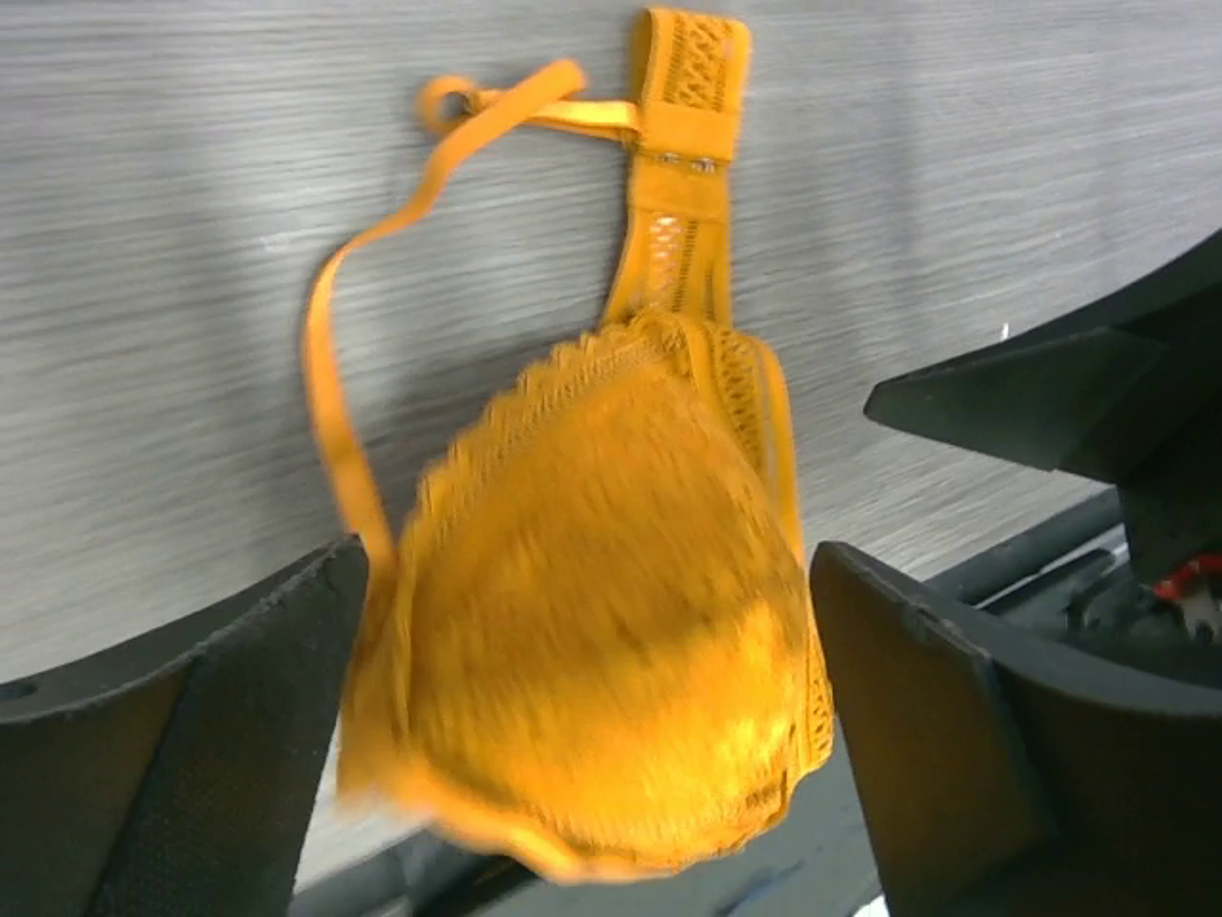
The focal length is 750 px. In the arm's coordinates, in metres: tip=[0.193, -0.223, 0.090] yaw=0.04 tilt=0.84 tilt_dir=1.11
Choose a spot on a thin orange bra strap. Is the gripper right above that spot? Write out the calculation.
Thin orange bra strap: pixel (346, 463)
Going straight down, the gripper lands at: (547, 528)
Error right in the image ≈ -0.034 m
Error up in the image ≈ 0.010 m
Image right, in the arm's axes = (cos(yaw), sin(yaw)) = (cos(0.04), sin(0.04)) = (0.999, 0.040)
Image up, in the arm's axes = (-sin(yaw), cos(yaw)) = (-0.040, 0.999)
Move = error right × image right + error up × image up = -0.034 × (0.999, 0.040) + 0.010 × (-0.040, 0.999) = (-0.034, 0.009) m
New position = tip + move = (0.193, -0.223) + (-0.034, 0.009) = (0.159, -0.214) m
Length of the move = √((-0.034)² + 0.009²) = 0.035 m
Lined up (within 0.02 m)? 0.035 ≥ 0.02, so no
